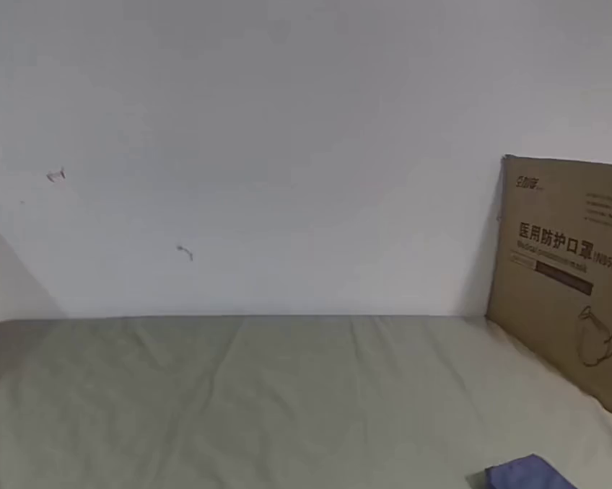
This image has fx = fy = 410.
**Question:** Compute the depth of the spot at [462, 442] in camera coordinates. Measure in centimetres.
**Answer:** Approximately 56.5 centimetres.

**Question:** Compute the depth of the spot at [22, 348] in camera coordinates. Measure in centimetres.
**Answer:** Approximately 74.0 centimetres.

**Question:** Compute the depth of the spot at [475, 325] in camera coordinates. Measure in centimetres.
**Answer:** Approximately 114.1 centimetres.

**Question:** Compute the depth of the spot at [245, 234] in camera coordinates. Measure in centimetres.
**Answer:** Approximately 106.0 centimetres.

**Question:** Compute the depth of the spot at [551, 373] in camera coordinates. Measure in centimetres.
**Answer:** Approximately 85.6 centimetres.

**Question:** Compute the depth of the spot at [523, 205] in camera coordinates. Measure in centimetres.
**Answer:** Approximately 110.8 centimetres.

